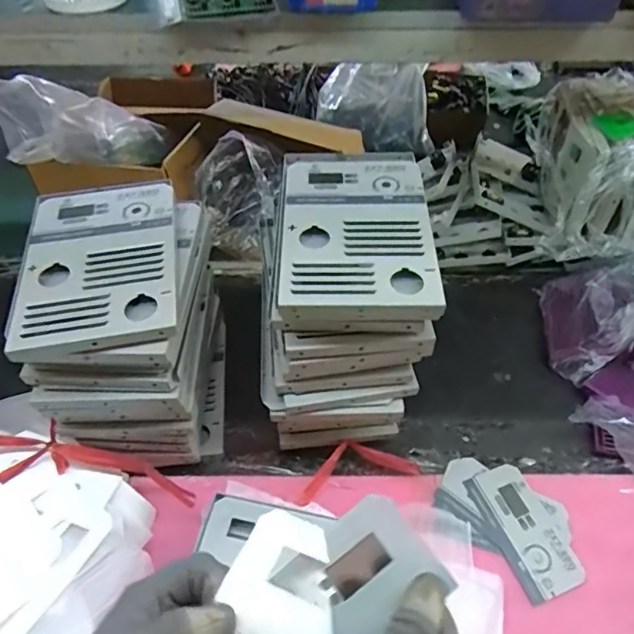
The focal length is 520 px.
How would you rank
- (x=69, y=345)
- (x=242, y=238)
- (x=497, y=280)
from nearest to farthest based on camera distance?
(x=69, y=345)
(x=242, y=238)
(x=497, y=280)

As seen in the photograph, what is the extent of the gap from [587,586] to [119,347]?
1.820 ft

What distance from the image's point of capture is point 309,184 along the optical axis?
1.911ft

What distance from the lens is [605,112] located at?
77.7 centimetres

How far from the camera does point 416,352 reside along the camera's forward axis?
53.8cm

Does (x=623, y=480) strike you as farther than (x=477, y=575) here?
Yes

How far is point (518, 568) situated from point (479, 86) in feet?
3.308

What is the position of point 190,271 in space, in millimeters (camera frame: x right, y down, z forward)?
(-138, -49, 571)

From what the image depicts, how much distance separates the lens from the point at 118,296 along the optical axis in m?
0.503

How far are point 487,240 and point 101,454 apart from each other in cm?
66.8

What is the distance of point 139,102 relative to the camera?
1.099 metres

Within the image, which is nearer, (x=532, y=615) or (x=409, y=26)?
(x=532, y=615)

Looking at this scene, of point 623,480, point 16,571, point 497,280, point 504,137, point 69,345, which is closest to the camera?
point 69,345

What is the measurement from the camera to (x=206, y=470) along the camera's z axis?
0.666 m

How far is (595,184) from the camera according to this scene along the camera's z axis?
2.374ft

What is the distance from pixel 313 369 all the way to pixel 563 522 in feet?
1.162

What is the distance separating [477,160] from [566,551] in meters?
0.650

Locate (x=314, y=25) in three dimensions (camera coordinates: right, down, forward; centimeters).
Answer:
(-0.3, -35.7, 64.2)

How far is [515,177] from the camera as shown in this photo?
98.0cm

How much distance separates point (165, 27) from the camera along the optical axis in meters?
0.628

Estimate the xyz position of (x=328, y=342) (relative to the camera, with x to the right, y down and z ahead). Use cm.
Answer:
(1.1, 2.6, 53.0)

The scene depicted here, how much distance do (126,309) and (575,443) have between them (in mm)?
588

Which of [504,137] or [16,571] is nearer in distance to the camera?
[16,571]
